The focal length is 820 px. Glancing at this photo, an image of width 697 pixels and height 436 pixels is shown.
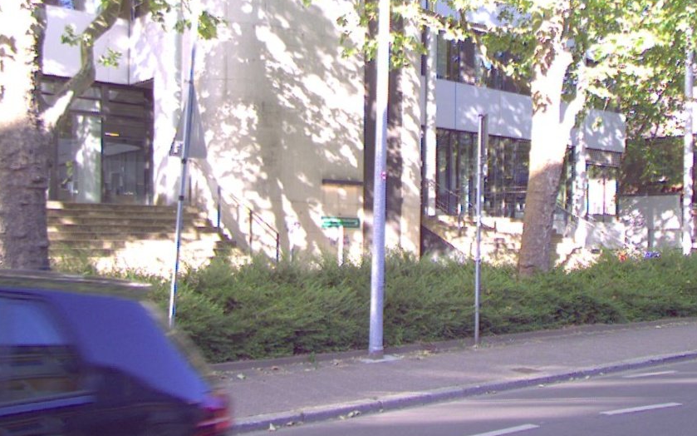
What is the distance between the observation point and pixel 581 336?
12.8 meters

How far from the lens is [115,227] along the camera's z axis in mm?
16725

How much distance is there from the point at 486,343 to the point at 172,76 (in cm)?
1049

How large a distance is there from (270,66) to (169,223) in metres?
4.49

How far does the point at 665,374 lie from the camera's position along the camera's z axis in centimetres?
1010

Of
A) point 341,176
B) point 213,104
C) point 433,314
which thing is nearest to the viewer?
point 433,314

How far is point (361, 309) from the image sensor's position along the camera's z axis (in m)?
11.2

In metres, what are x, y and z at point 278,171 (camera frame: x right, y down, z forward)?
(-1.64, -1.03, 19.46)

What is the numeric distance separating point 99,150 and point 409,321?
1441 cm

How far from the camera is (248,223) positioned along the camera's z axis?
19.1m

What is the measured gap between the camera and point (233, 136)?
755 inches

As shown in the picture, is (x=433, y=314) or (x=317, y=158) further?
(x=317, y=158)

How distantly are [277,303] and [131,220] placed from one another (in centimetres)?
781

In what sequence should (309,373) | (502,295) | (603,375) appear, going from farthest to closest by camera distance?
(502,295), (603,375), (309,373)

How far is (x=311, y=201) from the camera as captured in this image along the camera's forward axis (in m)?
20.1

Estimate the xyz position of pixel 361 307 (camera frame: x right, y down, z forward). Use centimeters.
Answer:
(18, 117, 1121)

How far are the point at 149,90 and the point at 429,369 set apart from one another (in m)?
15.6

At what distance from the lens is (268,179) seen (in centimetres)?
1936

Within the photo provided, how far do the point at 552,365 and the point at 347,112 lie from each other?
38.1 ft

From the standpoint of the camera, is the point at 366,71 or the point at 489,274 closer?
the point at 489,274

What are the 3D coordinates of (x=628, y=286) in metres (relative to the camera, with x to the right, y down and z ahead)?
(5.21, 1.23, 15.25)

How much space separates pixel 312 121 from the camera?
2015 centimetres

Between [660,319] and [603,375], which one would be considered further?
[660,319]
